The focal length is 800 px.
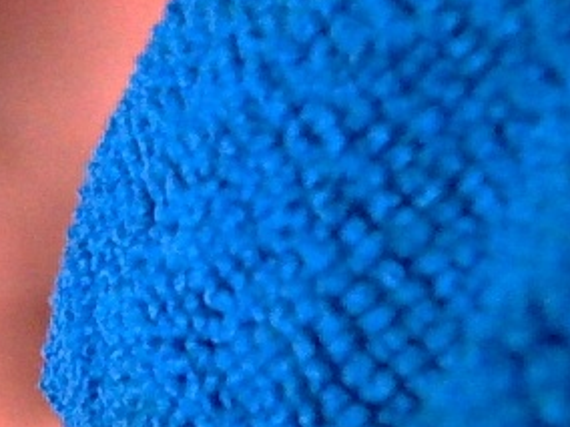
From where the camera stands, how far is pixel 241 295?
74 millimetres

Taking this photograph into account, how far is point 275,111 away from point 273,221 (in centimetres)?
1.0

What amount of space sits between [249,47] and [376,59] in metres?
0.01

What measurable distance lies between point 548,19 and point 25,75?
0.28 m

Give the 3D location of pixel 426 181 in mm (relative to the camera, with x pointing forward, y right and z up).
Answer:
(71, 12, 3)

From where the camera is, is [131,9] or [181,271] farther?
[131,9]

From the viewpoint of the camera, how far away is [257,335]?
73 millimetres

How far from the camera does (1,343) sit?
0.979ft

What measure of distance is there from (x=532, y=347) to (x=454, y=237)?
0.038ft

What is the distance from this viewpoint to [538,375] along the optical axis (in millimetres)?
66

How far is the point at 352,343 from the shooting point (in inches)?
2.79

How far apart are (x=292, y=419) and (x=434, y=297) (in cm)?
1.7

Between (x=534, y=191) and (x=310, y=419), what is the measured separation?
0.03 metres

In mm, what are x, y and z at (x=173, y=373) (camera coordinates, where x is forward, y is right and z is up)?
(77, -11, -16)

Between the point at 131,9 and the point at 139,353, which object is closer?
the point at 139,353

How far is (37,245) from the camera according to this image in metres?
0.31

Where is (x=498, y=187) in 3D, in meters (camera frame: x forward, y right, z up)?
(0.070, 0.019, 0.002)

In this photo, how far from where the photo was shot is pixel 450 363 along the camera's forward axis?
69mm

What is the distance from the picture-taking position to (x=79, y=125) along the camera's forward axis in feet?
1.04

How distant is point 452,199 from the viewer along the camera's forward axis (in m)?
0.07
